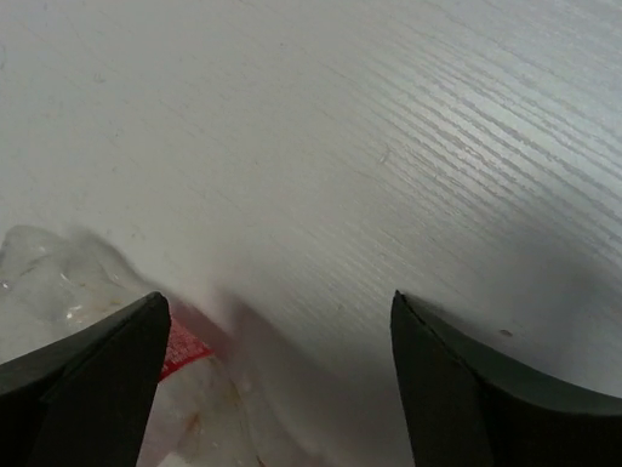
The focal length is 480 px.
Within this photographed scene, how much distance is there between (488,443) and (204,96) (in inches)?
6.06

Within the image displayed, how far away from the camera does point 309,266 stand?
16.6 centimetres

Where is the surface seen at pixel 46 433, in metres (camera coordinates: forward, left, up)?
(0.076, 0.044, -0.033)

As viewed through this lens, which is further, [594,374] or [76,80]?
[76,80]

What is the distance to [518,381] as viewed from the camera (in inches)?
3.17

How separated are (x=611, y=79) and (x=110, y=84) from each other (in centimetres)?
18.3

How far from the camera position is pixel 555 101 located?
0.439 ft

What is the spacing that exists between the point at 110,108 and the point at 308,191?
10.1 centimetres

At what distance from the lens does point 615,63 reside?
128mm

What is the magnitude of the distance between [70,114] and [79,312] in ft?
0.293

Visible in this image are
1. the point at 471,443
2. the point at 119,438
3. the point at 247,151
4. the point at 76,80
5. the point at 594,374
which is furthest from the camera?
the point at 76,80

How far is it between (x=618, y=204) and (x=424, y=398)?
7.4cm

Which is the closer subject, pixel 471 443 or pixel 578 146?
pixel 471 443

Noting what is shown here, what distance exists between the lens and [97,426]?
9.6 cm

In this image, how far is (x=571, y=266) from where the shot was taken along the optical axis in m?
0.133

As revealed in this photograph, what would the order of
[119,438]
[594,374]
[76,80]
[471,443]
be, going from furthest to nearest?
[76,80] > [594,374] > [119,438] > [471,443]

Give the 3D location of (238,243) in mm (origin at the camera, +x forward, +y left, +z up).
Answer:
(177, 27, -4)

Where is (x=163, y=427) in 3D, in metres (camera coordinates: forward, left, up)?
(0.159, 0.051, -0.067)

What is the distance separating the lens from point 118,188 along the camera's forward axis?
20.2cm

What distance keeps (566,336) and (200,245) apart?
5.06 inches

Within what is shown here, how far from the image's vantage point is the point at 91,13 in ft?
0.678

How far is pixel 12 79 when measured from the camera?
9.06 inches

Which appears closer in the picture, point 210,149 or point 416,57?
point 416,57
